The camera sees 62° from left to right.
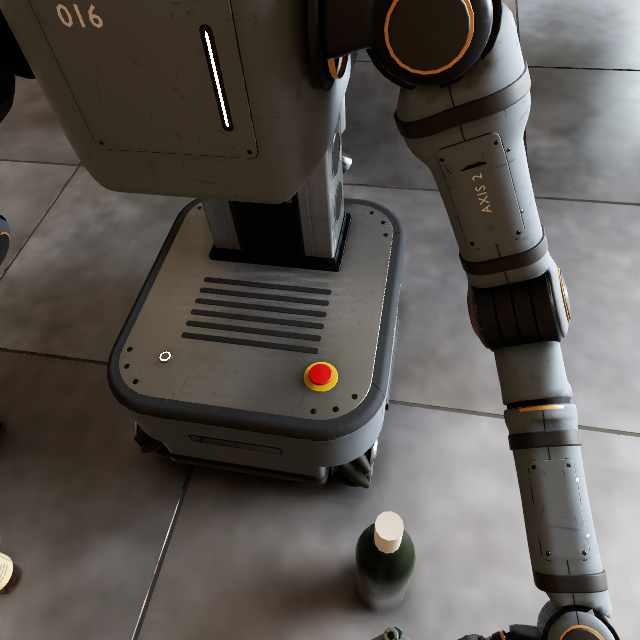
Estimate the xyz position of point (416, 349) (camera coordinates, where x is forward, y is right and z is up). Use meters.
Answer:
(1.053, 0.190, -0.058)

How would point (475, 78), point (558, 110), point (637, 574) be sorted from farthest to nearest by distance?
point (558, 110) → point (637, 574) → point (475, 78)

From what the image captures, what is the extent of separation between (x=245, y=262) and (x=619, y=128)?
1149mm

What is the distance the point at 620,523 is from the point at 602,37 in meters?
1.559

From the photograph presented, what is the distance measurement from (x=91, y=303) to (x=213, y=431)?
0.588 meters

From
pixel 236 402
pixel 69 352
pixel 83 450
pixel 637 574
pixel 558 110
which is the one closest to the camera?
pixel 236 402

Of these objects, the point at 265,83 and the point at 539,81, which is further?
the point at 539,81

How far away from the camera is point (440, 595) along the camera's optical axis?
0.794 metres

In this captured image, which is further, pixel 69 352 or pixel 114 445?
pixel 69 352

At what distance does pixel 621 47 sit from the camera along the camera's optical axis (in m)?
1.663

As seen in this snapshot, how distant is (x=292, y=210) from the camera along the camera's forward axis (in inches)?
30.73

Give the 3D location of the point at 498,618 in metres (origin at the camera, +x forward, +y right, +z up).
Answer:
(0.772, 0.258, -0.431)

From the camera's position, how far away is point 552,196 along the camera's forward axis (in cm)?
128.6

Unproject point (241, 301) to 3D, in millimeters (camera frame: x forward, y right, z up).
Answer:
(833, -122, 29)

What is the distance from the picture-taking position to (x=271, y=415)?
714 millimetres

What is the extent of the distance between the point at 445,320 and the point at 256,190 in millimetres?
673

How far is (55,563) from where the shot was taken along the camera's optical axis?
857mm

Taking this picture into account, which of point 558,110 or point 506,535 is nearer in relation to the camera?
point 506,535

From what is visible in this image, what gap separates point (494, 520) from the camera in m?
0.853

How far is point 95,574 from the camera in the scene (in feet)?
2.765

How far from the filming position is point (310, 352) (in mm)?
767

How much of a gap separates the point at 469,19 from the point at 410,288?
2.631ft

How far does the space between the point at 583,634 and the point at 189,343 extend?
0.585 m
